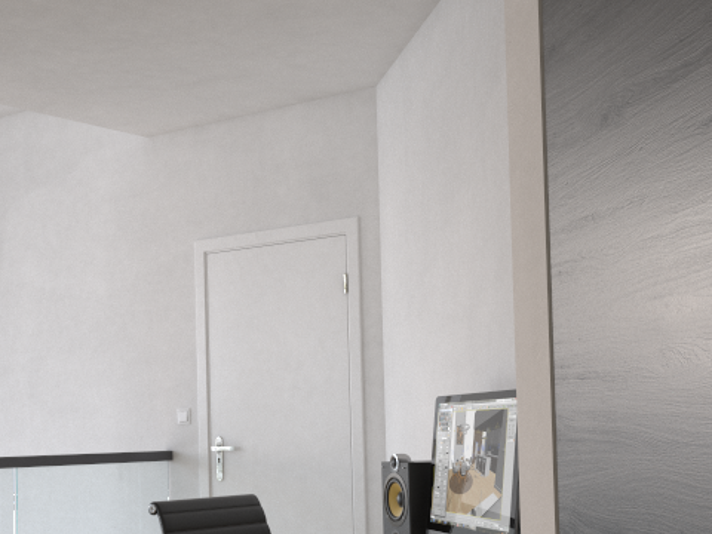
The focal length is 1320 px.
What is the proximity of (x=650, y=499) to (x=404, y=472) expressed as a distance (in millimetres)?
2792

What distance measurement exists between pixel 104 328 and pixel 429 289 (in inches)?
95.8

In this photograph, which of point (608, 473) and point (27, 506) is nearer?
point (608, 473)

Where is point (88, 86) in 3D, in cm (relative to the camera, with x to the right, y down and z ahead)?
(-116, -78, 572)

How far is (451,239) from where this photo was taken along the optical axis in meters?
4.66

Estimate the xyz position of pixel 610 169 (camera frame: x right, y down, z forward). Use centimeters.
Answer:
(29, -11, 158)

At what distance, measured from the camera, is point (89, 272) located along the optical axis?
690 cm

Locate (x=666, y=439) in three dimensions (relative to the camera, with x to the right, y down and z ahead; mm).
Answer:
(326, 183, 1415)

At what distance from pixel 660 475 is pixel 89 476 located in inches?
193

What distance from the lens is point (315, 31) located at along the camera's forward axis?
5109mm

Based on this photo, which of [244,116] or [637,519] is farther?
[244,116]

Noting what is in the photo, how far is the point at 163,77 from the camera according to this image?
18.5 feet

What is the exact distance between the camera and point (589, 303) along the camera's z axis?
1.64 metres

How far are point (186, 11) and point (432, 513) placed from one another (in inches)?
79.0

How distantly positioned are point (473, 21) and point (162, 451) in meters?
2.95

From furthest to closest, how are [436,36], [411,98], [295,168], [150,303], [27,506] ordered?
[150,303] > [295,168] > [27,506] > [411,98] > [436,36]

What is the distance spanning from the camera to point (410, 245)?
529 centimetres

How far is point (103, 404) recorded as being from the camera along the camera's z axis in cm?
677

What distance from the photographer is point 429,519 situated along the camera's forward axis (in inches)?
163

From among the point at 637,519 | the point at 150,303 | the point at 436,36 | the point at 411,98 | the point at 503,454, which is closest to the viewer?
the point at 637,519

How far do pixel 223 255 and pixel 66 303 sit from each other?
1.13 m

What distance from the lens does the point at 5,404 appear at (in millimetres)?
7214
